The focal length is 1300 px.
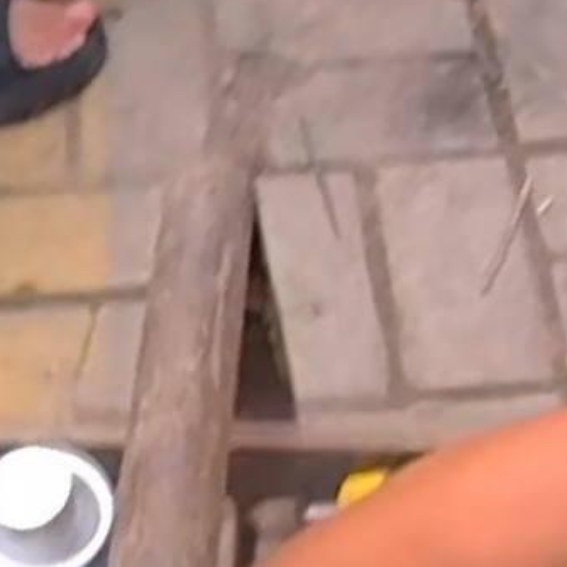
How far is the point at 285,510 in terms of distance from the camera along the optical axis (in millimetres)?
665

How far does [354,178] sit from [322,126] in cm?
5.0

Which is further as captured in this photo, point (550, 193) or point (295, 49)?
point (295, 49)

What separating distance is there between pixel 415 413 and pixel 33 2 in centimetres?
42.5

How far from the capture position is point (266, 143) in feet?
3.022

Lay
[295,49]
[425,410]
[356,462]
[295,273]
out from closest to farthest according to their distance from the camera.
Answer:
1. [356,462]
2. [425,410]
3. [295,273]
4. [295,49]

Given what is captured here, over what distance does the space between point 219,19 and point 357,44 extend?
0.107 meters

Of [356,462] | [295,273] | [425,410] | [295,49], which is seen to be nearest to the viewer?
[356,462]

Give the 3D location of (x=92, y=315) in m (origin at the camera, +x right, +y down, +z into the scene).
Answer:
(-0.121, 0.020, 0.821)

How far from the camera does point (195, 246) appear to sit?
47.5cm

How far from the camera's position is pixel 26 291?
2.740 ft

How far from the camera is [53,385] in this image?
0.788 meters

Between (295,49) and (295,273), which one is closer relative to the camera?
(295,273)

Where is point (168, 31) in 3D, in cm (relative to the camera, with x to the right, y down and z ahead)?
(-8.6, -18.5, 98.5)

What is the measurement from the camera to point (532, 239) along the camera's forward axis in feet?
2.810

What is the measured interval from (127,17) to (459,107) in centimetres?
25.9

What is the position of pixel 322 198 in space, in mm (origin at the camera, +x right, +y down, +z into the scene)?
(26, -56, 881)

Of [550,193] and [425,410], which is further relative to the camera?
[550,193]

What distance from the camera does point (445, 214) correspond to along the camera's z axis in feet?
2.868

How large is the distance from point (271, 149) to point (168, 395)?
49.4 centimetres

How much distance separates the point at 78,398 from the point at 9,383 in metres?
0.044

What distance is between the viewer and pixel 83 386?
2.589ft

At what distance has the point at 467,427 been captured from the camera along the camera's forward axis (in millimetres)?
748
